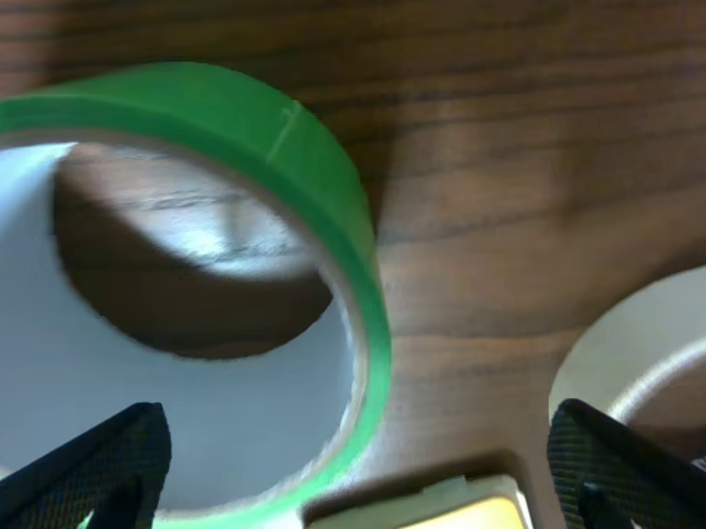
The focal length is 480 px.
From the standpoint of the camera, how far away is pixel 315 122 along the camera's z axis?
0.108 meters

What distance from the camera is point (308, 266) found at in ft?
0.423

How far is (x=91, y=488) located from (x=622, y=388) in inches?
4.77

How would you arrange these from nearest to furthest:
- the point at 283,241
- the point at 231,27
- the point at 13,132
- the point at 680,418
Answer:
the point at 13,132 → the point at 231,27 → the point at 283,241 → the point at 680,418

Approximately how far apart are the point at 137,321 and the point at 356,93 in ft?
0.283

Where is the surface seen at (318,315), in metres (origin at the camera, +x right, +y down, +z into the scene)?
(-0.010, 0.014, 0.136)

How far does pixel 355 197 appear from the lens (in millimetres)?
102

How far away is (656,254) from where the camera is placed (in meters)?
0.132

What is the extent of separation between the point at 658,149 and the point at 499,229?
4.4 cm

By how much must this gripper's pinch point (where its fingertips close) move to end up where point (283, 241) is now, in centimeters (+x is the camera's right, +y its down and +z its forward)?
(-1.9, -4.0, 3.0)

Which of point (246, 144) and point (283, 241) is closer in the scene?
point (246, 144)

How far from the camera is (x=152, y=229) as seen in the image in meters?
0.122

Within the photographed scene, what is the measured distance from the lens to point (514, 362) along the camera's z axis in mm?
148

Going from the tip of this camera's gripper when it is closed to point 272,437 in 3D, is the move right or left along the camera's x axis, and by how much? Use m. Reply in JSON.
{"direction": "left", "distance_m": 0.019}

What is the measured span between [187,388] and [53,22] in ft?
0.305

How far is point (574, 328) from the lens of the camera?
0.143 m

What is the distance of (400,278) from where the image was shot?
0.434ft

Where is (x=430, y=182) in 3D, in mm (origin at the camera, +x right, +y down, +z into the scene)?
(19, -21, 120)

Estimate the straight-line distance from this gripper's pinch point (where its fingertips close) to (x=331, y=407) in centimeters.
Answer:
0.9

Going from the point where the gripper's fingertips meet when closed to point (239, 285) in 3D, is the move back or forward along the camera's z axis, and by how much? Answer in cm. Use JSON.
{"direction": "forward", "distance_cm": 3.6}

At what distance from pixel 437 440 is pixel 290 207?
12.0 cm

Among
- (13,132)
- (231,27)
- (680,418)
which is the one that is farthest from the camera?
(680,418)

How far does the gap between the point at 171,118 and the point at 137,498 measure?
6.6cm

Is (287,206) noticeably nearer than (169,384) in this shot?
Yes

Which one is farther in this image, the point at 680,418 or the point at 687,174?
the point at 680,418

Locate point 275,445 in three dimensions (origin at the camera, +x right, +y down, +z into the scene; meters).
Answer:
(-0.018, 0.041, 0.109)

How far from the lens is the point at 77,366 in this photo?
119mm
